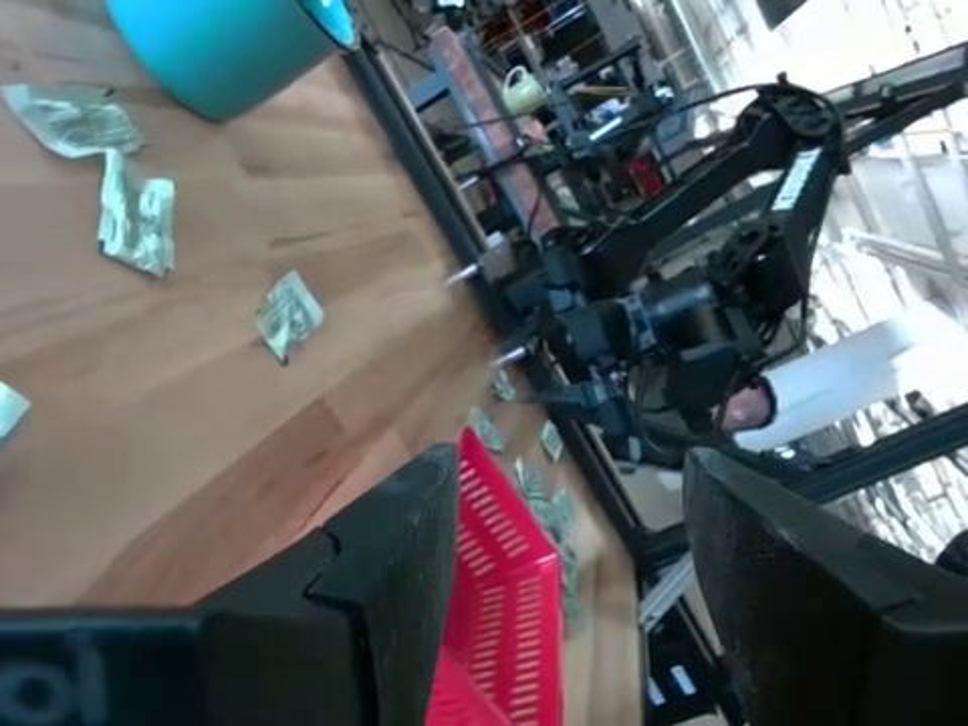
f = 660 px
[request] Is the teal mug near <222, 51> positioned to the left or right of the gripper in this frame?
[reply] Left.
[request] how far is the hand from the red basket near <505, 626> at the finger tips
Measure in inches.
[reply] 11.8 inches.
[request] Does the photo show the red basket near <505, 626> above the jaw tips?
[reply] No.
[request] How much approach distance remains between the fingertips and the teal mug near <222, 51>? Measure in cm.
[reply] 29.5 centimeters.
